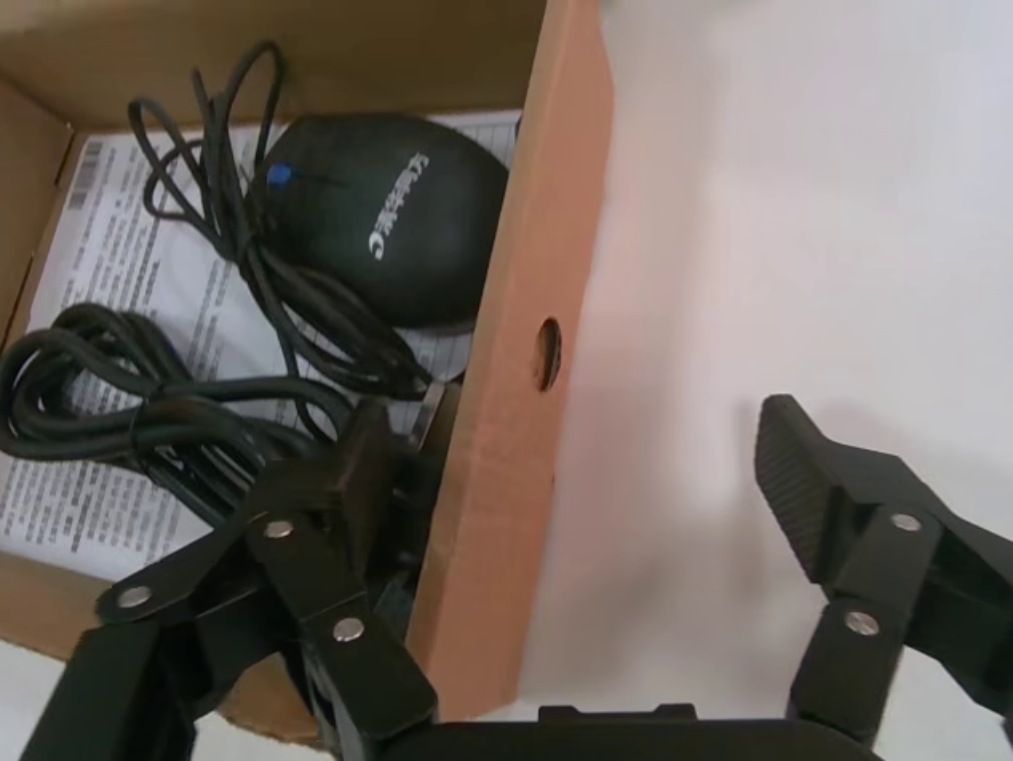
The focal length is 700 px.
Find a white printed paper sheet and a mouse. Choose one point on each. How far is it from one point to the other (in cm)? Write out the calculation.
White printed paper sheet: pixel (79, 515), depth: about 23.6 cm
Mouse: pixel (376, 184), depth: about 18.1 cm
Offset in the image plane: about 15.0 cm
Depth offset = 23.6 - 18.1 = 5.5 cm
Straight-line distance = sqrt(offset in the image plane^2 + depth offset^2) = sqrt(15.0^2 + 5.5^2) = 16.0 cm
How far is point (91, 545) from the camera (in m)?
0.232
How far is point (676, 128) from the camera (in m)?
0.196
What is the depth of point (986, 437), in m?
0.158
